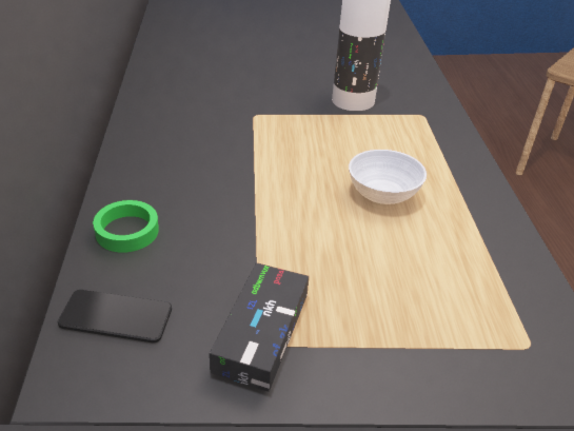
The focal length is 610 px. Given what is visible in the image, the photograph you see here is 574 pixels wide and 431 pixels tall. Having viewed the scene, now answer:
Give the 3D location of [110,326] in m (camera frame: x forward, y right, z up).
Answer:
(0.769, -0.228, -0.143)

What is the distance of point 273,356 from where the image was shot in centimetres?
70.9

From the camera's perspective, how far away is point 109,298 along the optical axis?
0.807m

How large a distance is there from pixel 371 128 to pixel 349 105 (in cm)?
8.1

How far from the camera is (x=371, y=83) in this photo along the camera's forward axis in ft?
4.055

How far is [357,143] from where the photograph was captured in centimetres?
116.2

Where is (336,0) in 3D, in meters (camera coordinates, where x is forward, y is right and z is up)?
(1.775, 0.140, 0.615)

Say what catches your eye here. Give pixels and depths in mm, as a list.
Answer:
- box [259,327]: 743 mm
- phone [116,315]: 784 mm
- bowl [387,175]: 1063 mm

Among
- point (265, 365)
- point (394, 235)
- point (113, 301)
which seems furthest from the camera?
point (394, 235)

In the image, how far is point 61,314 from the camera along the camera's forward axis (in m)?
0.780

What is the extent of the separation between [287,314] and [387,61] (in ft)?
2.874

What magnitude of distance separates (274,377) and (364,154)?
0.460 meters

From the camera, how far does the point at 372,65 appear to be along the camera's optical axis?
3.970 feet

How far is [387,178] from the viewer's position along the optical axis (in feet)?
3.485

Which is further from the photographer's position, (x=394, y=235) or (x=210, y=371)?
(x=394, y=235)

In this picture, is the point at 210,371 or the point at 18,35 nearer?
the point at 210,371

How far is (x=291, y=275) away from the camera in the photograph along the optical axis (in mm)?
818

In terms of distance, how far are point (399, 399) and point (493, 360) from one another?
138mm
